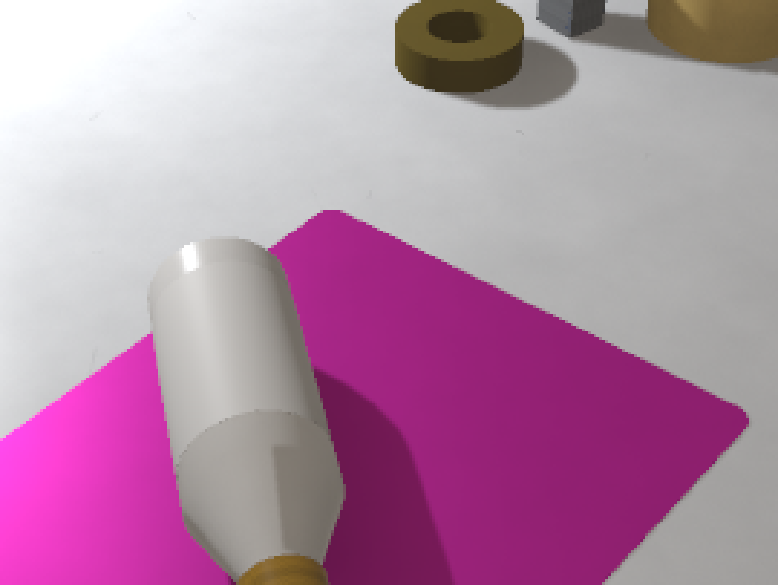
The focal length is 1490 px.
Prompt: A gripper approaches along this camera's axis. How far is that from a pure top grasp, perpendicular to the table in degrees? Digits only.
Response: 50

